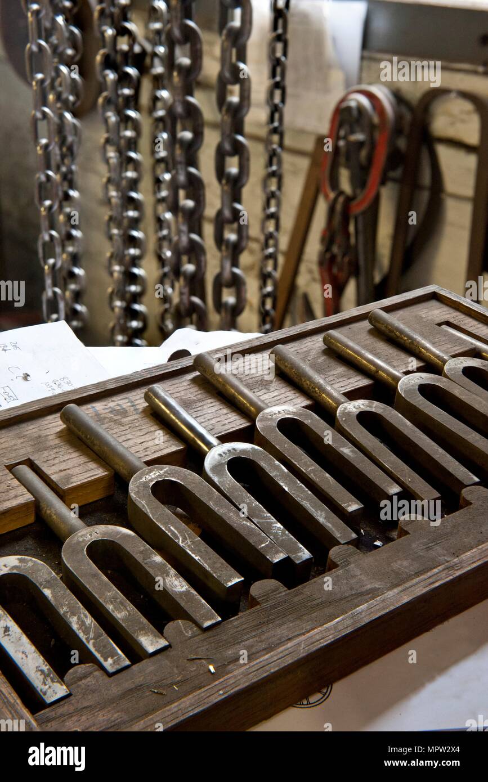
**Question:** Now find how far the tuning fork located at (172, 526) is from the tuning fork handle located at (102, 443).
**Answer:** 8.6 centimetres.

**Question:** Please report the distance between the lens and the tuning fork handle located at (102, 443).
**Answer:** 77.8 centimetres.

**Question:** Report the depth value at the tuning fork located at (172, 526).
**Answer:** 72.3 centimetres.

